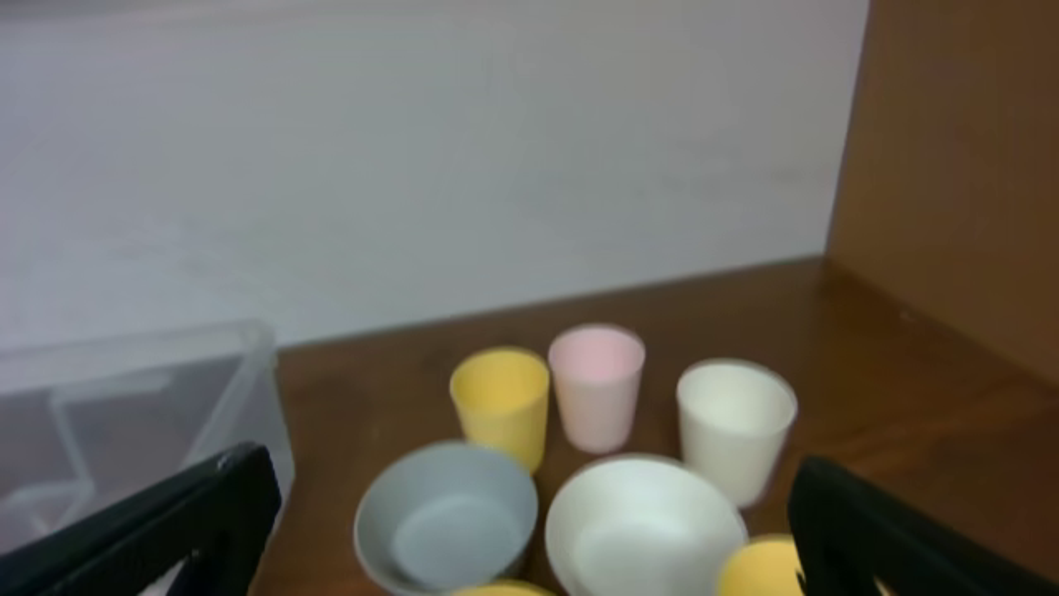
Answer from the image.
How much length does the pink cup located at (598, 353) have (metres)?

0.105 metres.

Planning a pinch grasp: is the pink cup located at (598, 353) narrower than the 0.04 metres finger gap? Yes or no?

No.

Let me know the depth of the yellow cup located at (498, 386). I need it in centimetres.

44.4 centimetres.

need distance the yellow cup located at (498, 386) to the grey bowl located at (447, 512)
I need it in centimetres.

10.4 centimetres.

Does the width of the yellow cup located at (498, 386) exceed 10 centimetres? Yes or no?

No.

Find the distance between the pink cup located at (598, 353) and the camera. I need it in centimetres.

45.6 centimetres.

